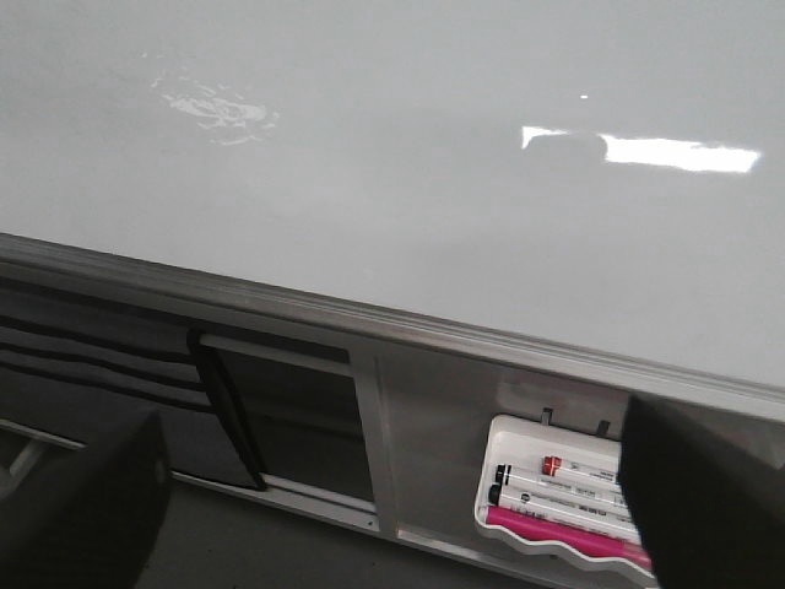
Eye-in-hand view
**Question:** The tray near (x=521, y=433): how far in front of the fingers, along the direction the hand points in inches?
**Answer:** roughly 11.2 in

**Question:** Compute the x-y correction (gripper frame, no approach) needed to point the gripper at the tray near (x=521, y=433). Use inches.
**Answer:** 3.8 in to the right, 7.7 in down

